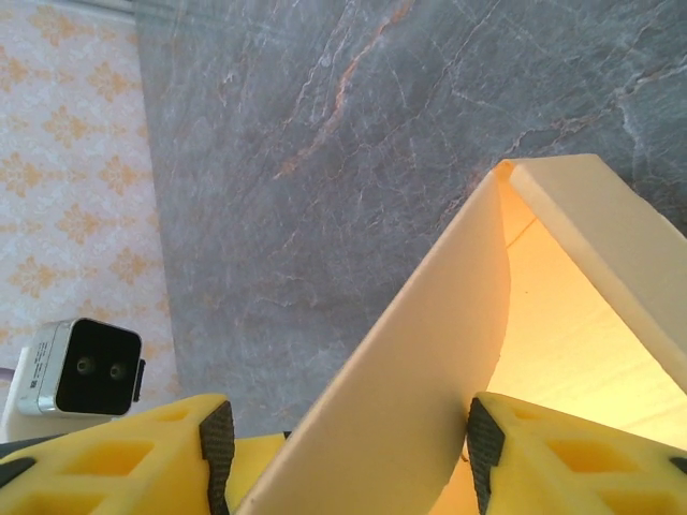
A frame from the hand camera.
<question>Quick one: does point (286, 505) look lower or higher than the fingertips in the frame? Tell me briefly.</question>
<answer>In the frame, point (286, 505) appears lower than the fingertips.</answer>
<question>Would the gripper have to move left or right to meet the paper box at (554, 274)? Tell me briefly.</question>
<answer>Hmm, right.</answer>
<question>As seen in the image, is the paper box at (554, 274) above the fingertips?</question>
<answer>Yes.</answer>
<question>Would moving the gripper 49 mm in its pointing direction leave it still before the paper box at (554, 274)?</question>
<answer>yes</answer>
